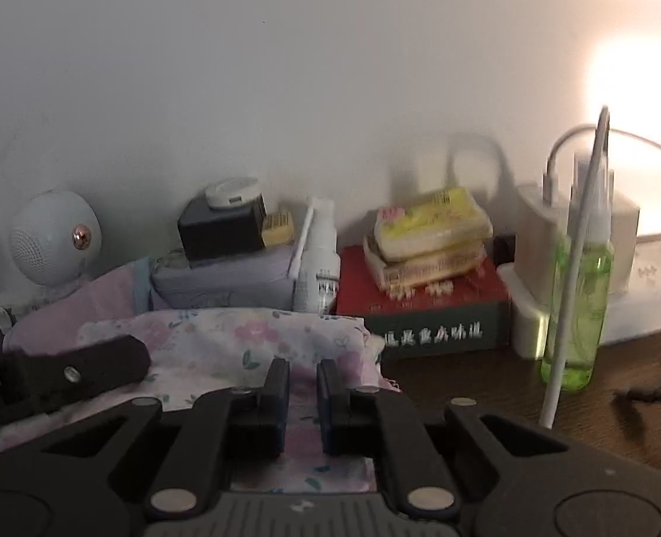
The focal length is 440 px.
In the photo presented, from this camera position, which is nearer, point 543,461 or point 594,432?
point 543,461

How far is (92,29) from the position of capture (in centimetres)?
27.7

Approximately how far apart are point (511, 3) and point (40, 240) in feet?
1.267

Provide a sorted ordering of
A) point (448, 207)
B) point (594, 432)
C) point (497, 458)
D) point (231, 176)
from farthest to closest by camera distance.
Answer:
point (231, 176), point (448, 207), point (594, 432), point (497, 458)

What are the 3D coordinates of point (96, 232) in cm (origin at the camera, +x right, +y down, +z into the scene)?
(-19.9, -3.2, 34.2)

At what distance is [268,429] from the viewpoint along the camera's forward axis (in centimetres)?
8.9

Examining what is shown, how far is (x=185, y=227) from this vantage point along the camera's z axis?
277 mm

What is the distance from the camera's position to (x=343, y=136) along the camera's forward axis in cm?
30.7

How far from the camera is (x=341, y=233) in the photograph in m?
0.333

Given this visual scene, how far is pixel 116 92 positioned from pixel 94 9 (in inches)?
2.89

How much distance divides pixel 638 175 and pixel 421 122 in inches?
7.29

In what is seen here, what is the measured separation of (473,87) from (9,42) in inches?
15.36

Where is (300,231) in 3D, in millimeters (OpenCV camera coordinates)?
(-21, -26, 312)

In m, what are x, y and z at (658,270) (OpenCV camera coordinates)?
(0.223, 0.001, 0.242)

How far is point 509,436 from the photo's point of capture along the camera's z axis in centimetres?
7.9

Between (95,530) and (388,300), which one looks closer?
(95,530)

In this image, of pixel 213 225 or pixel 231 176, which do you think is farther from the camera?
pixel 231 176

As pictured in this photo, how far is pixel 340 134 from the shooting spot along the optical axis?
1.005 ft

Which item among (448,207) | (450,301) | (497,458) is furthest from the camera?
(448,207)

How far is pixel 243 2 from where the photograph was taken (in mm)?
267

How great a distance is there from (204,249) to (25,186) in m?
0.221

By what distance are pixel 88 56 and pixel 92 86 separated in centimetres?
2.6

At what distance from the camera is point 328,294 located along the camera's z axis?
274mm
